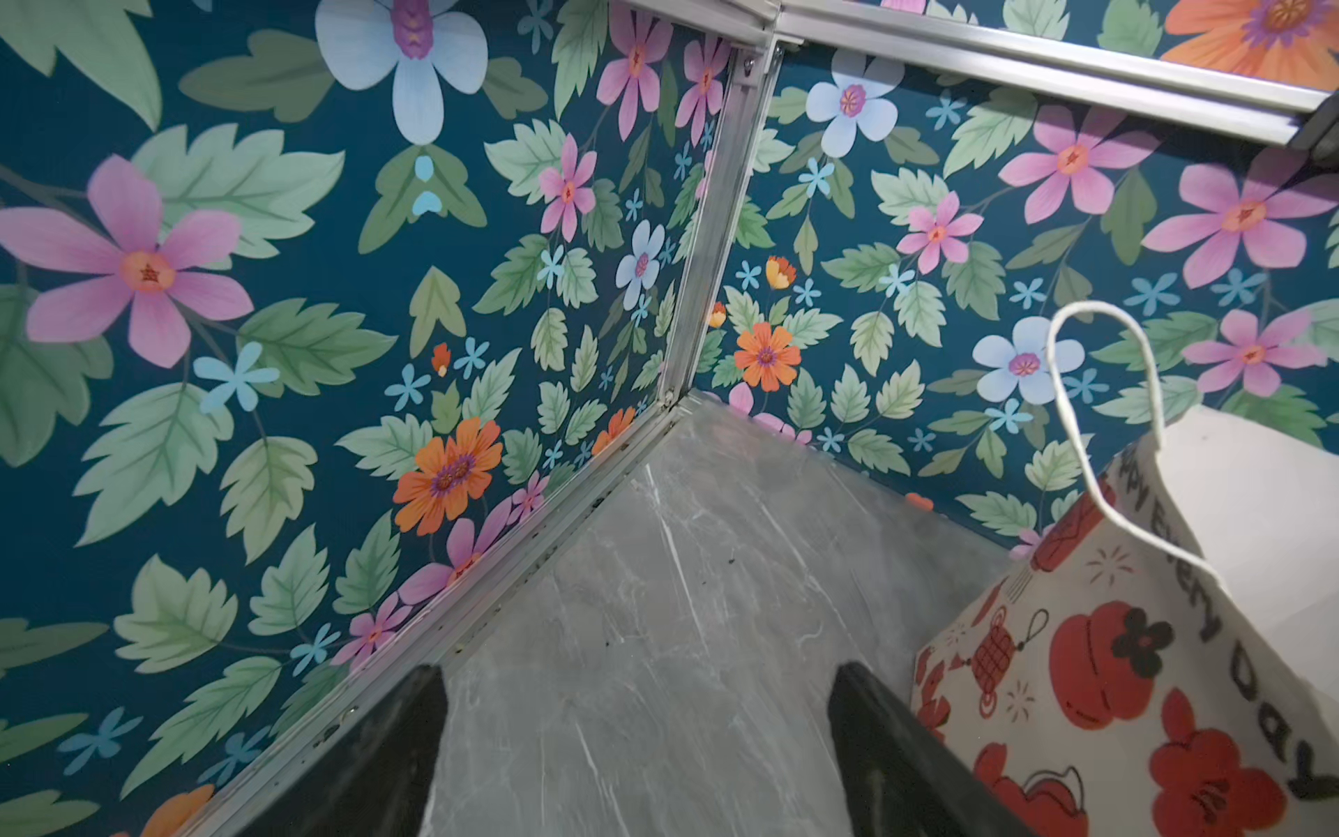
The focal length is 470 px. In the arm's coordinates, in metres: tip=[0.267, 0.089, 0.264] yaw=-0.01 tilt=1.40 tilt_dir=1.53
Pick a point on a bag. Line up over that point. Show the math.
Bag: pixel (1104, 687)
Going straight down, the gripper lands: below the image
Gap right in the image ≈ 0.217 m
Gap up in the image ≈ 0.050 m
Image right, in the arm's axes = (cos(yaw), sin(yaw)) = (cos(-0.01), sin(-0.01)) = (1.000, -0.010)
Image up, in the arm's axes = (-sin(yaw), cos(yaw)) = (0.010, 1.000)
Move = gap right × image right + gap up × image up = 0.217 × (1.000, -0.010) + 0.050 × (0.010, 1.000) = (0.217, 0.048) m
Target = tip + move = (0.267, 0.089) + (0.217, 0.048) = (0.484, 0.137) m
Distance to move = √(0.217² + 0.048²) = 0.222 m
Already lined up (within 0.02 m)? 0.222 ≥ 0.02, so no
